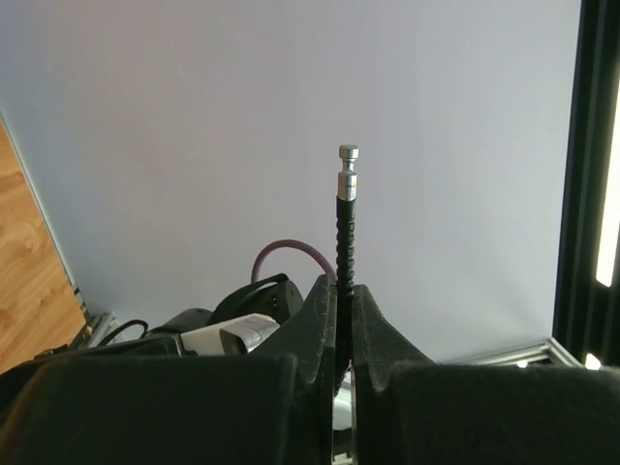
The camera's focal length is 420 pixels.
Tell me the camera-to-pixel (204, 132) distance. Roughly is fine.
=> approx. 0.73 m
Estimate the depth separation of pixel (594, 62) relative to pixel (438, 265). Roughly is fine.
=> approx. 1.45 m
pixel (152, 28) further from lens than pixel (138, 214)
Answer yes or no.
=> no
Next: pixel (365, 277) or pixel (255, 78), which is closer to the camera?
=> pixel (255, 78)
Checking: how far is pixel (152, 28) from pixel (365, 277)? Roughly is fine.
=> approx. 0.57 m
